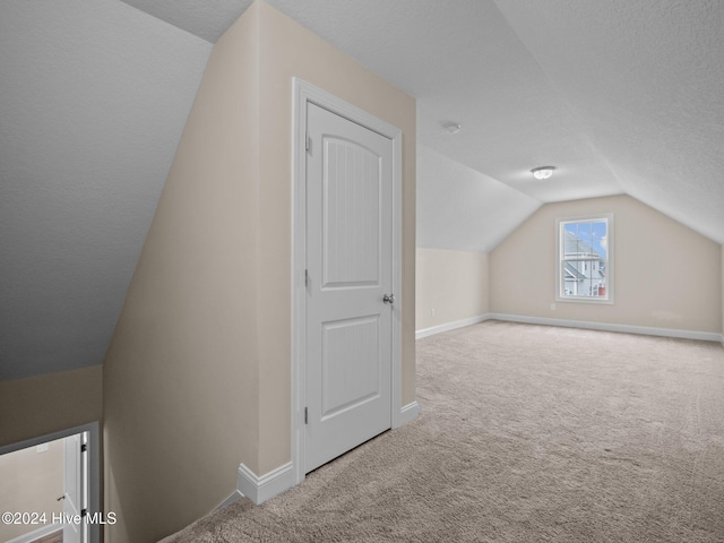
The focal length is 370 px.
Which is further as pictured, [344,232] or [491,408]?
[491,408]

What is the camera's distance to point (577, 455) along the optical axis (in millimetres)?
2168

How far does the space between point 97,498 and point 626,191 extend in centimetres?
794

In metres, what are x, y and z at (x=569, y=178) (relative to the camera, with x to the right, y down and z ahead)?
(2.89, -1.30, 5.11)

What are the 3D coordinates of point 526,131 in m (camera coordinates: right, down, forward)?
(1.54, -1.30, 3.43)

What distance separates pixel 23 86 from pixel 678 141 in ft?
12.1

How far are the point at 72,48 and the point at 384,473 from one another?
2615 mm

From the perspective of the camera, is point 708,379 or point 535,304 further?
point 535,304

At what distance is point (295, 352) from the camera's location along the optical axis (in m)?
1.88

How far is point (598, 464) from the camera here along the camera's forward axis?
2064 mm

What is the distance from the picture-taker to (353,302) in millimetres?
2189

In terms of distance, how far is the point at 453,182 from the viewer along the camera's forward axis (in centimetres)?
473

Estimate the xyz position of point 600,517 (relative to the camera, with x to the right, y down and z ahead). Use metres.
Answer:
(1.05, 1.08, 1.61)

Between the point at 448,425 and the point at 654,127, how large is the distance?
2.35m

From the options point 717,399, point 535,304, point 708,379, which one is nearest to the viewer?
point 717,399

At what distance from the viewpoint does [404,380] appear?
8.48 ft

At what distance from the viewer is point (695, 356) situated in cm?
456

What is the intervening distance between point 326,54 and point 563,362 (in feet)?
13.5

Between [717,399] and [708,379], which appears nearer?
[717,399]

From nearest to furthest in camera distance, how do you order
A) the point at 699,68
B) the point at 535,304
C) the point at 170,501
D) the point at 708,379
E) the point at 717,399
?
1. the point at 699,68
2. the point at 170,501
3. the point at 717,399
4. the point at 708,379
5. the point at 535,304

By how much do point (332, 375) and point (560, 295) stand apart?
6.10m

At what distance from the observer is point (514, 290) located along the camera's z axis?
24.2 feet

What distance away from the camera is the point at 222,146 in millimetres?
1941
